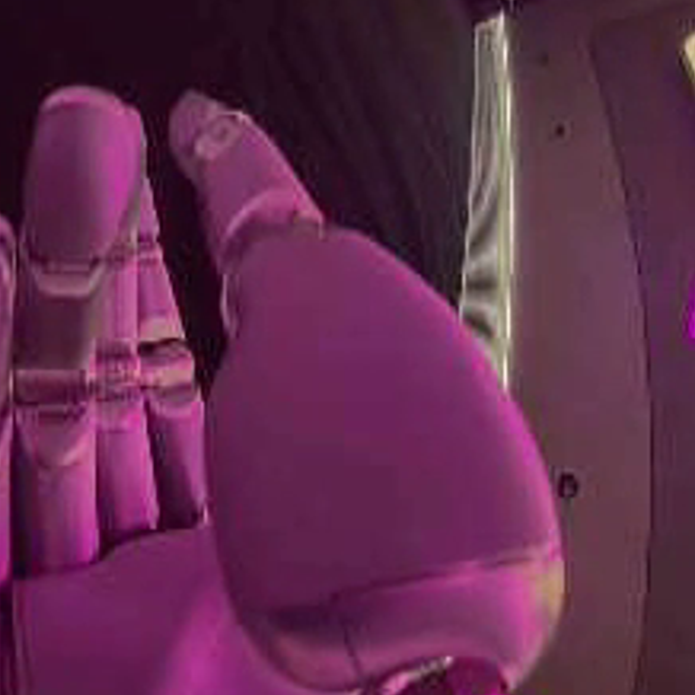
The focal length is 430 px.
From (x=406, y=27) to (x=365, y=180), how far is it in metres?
0.691

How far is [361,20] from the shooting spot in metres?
1.179

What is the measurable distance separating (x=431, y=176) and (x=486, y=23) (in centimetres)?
143.1

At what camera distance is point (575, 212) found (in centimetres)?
177.3

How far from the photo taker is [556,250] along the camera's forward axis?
177.7 centimetres

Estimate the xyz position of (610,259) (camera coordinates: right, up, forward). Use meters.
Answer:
(1.093, 0.245, 1.628)

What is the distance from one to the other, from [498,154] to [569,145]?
36.4 centimetres

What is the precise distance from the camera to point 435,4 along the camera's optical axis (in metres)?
1.815

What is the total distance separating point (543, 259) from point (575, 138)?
544 millimetres

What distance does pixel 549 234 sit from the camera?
1819 millimetres

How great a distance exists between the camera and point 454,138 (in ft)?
6.376

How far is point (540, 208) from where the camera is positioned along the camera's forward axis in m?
1.881

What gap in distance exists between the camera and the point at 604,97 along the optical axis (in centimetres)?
183.0

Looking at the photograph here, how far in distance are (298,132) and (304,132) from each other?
0.091 feet

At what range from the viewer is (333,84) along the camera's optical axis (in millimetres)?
1047

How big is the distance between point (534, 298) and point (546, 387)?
31.8 cm

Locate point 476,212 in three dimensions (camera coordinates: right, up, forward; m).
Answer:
(0.652, 0.512, 2.070)

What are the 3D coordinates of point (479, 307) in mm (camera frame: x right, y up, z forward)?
(592, 130, 1906)
